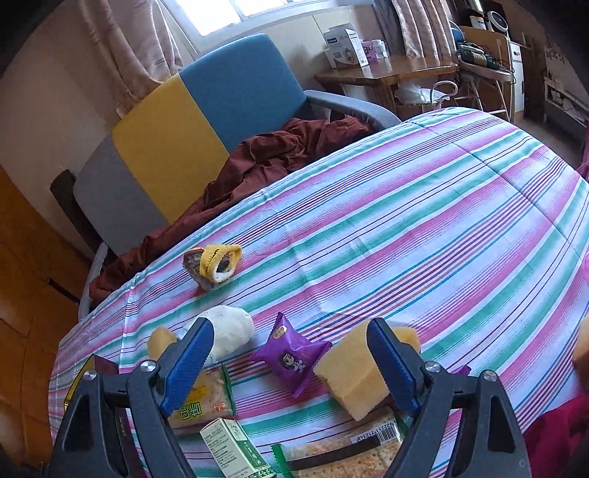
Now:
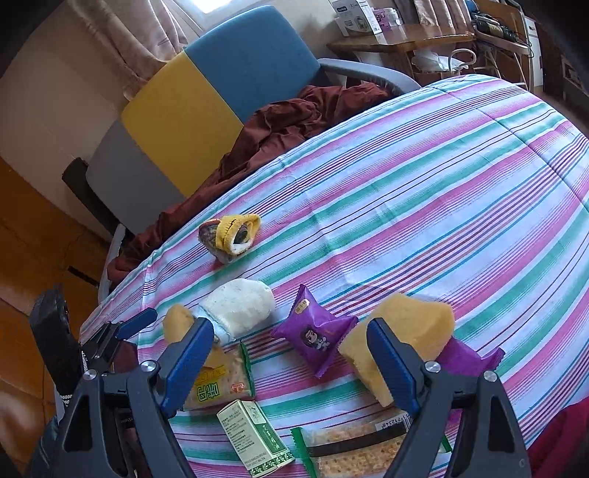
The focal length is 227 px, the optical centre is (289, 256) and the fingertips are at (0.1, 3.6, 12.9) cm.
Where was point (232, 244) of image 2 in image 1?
[214, 273]
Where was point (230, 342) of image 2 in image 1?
[212, 364]
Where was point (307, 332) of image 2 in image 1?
[285, 356]
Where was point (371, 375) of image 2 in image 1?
[346, 392]
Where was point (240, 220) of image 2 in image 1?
[223, 250]
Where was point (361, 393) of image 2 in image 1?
[335, 411]
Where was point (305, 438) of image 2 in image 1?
[285, 453]
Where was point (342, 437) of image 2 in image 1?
[319, 451]
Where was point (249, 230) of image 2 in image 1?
[231, 260]
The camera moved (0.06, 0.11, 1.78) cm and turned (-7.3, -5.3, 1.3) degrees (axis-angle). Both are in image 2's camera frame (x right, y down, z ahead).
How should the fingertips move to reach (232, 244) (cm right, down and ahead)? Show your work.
Same point in image 1: (214, 273)
Lens distortion: small
Without the rotation = (214, 273) rotated by (7.3, 5.3, -1.3) degrees = (237, 245)
Shift in x = 237 - 232 = 5 px, too small to triangulate
Depth by eye ~ 26.6 cm
Right of the camera ~ -6.9 cm
Down from the camera ~ -1.4 cm
Offset = (right, down, depth) - fingertips = (-6.9, -1.4, 26.6) - (0.1, 3.6, 12.9) = (-7.0, -5.0, 13.7) cm
Is that point where the fingertips would close? no
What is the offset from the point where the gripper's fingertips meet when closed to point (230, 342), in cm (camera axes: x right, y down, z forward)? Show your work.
Same point in image 1: (212, 364)
Lens distortion: too large to triangulate
Depth by eye ~ 20.1 cm
Right of the camera ~ -5.7 cm
Down from the camera ~ 8.2 cm
Offset = (right, down, depth) - fingertips = (-5.7, 8.2, 20.1) - (0.1, 3.6, 12.9) = (-5.8, 4.6, 7.2) cm
Is that point where the fingertips would close? no
